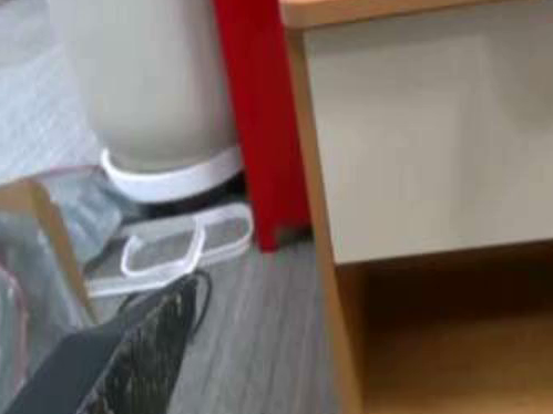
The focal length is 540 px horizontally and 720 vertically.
How far is point [290, 94] from me, looking through this camera? (in centimeters) Just the number.
92.5
Range to point [382, 307]? (in centimeters) Just the number.
73.5
Give the depth of point [276, 215] relative to the camera. (in centimeters) Just the number.
101.7
What's the depth to point [82, 213]? (in centimeters) Just the number.
115.4
